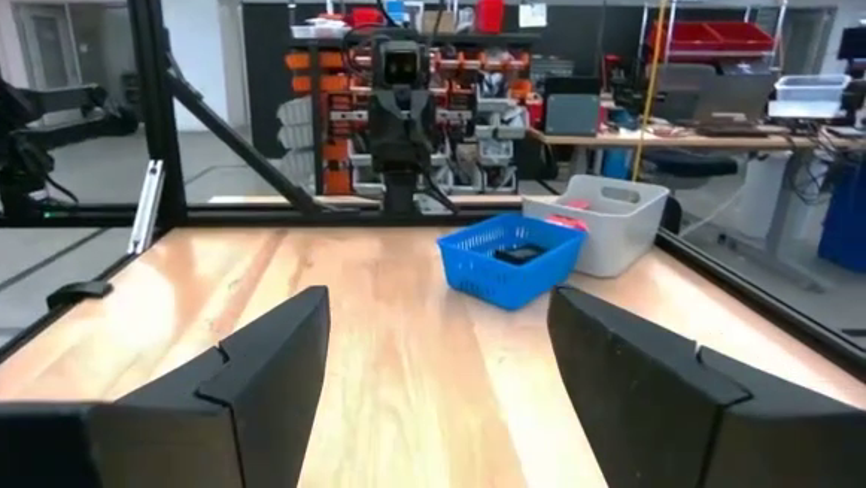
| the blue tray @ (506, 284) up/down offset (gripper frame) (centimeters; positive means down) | 18 |
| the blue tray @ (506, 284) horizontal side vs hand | right |
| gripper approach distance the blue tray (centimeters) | 34 |
